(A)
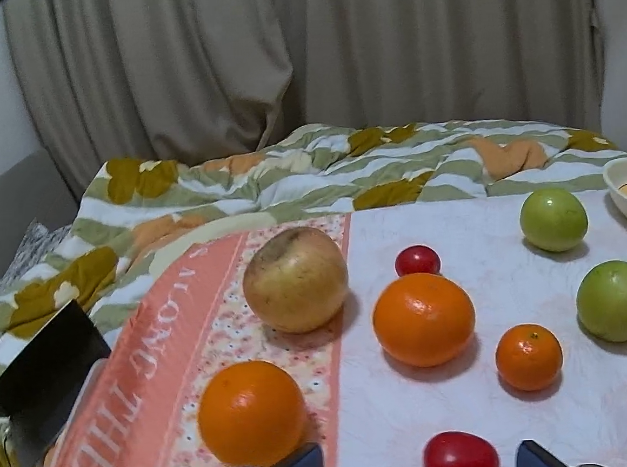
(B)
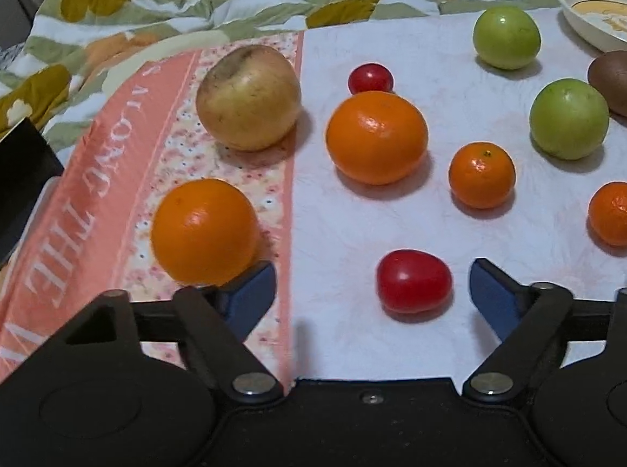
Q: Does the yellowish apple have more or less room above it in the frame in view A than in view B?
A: more
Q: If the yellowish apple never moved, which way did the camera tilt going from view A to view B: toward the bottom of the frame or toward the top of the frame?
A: toward the bottom of the frame
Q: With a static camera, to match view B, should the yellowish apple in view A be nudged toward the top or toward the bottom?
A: toward the top
